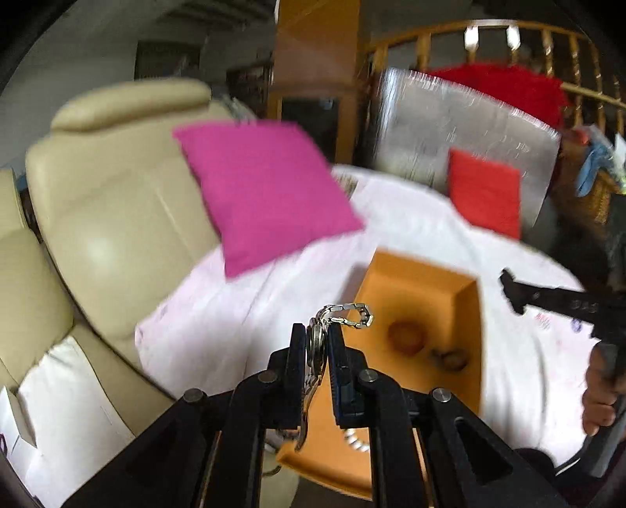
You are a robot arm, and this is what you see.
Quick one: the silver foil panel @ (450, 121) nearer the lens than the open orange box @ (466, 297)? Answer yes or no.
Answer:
no
